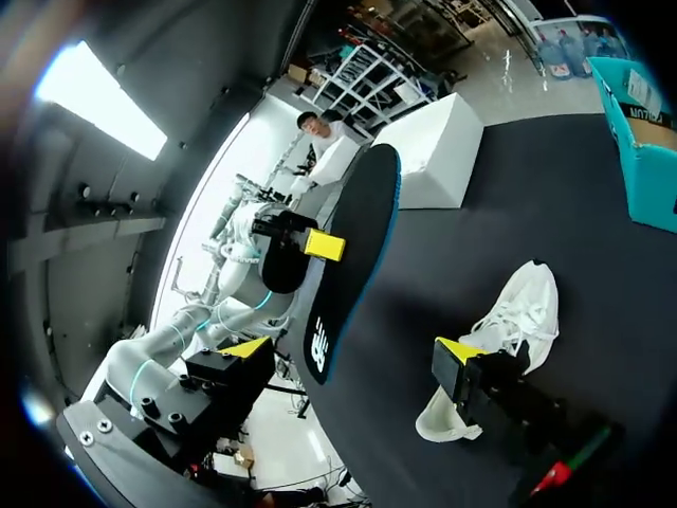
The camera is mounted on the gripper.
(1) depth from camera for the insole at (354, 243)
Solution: approximately 20.0 centimetres
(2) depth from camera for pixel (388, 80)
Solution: approximately 262.7 centimetres
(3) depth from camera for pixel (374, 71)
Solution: approximately 296.6 centimetres
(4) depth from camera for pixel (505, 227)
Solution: approximately 35.3 centimetres
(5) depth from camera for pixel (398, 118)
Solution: approximately 340.0 centimetres
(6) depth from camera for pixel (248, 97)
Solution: approximately 350.8 centimetres
